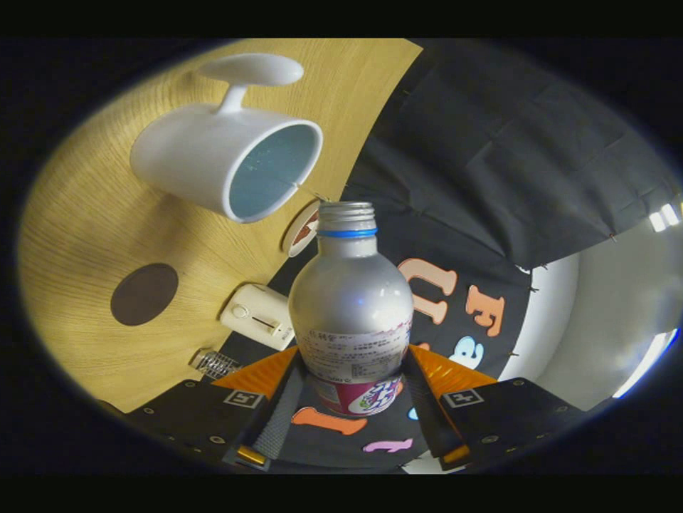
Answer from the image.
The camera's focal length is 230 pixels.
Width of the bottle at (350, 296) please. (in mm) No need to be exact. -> 59 millimeters
